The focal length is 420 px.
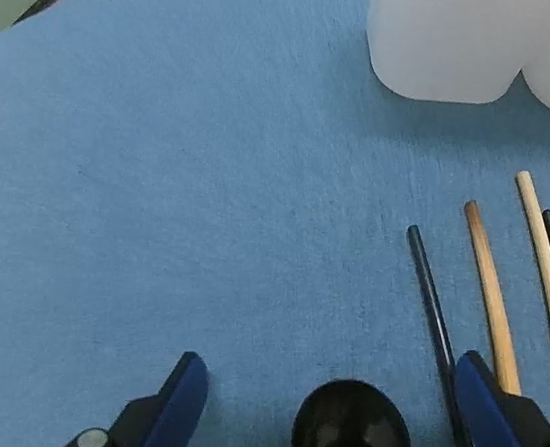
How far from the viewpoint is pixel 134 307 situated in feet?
0.495

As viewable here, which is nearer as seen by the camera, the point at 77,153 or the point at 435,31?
the point at 435,31

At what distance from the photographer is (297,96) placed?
0.185m

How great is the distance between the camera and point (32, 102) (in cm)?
20.6

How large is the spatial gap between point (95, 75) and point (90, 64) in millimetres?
13

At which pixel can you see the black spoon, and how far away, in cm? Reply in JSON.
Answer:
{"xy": [351, 444], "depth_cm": 10.0}

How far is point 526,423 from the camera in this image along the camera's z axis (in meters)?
0.072

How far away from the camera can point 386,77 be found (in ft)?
0.548

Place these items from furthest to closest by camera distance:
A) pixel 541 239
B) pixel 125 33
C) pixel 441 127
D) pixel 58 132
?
pixel 125 33, pixel 58 132, pixel 441 127, pixel 541 239

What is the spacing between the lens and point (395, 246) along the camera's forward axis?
5.96 inches

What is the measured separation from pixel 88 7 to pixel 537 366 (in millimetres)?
328

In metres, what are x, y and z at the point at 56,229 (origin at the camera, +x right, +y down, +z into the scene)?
(-0.100, 0.001, 0.169)

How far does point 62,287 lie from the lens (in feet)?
0.517

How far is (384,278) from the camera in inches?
5.78

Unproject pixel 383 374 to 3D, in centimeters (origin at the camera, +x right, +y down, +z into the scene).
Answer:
(3.7, 5.2, 13.3)

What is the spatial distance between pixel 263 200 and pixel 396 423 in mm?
96

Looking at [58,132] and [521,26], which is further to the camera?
[58,132]

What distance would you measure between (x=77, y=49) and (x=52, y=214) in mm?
114
